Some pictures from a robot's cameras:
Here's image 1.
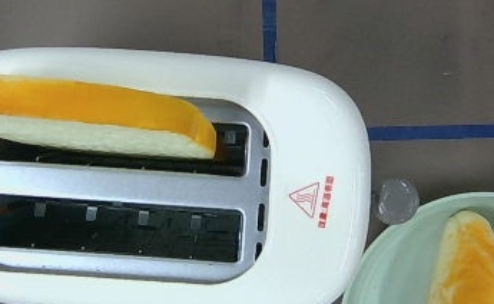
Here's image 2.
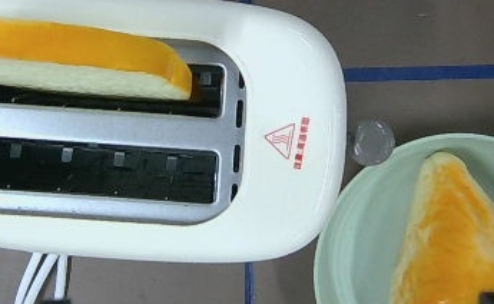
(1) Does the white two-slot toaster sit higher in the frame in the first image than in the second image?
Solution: no
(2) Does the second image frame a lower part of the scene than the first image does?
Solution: yes
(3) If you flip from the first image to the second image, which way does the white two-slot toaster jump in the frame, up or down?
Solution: up
